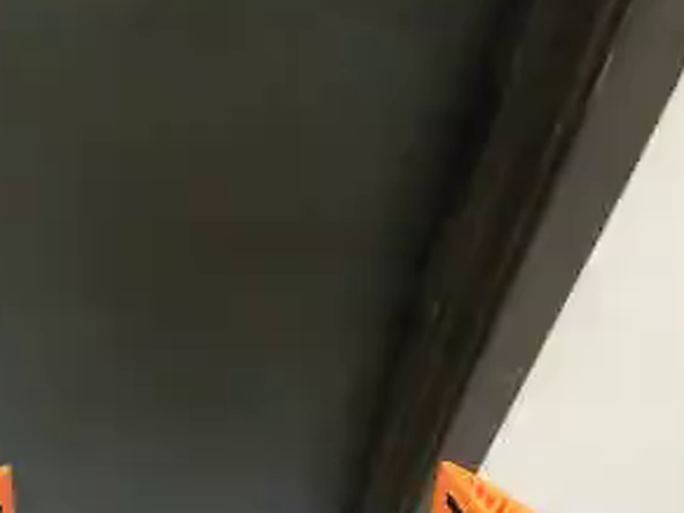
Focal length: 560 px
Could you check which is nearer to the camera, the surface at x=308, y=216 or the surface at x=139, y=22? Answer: surface at x=139, y=22
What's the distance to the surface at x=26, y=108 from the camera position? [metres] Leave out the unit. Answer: 0.323
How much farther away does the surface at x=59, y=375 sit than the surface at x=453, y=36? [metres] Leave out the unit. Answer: 0.065
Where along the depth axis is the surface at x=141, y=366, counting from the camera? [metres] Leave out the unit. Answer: 0.441
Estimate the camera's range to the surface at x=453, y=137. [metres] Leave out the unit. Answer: 0.394
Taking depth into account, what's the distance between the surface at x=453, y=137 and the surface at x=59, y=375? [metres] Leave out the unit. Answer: 0.348
